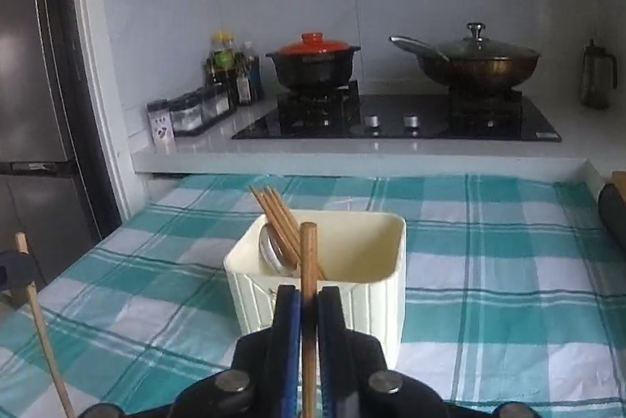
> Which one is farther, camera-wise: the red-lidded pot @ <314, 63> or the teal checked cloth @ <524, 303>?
The red-lidded pot is more distant.
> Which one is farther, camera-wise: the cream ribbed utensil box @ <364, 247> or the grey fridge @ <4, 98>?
The grey fridge is more distant.
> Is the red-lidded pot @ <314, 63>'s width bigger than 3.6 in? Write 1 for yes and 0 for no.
1
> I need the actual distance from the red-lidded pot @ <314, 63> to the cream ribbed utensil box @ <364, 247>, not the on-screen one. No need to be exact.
It comes to 68 cm.
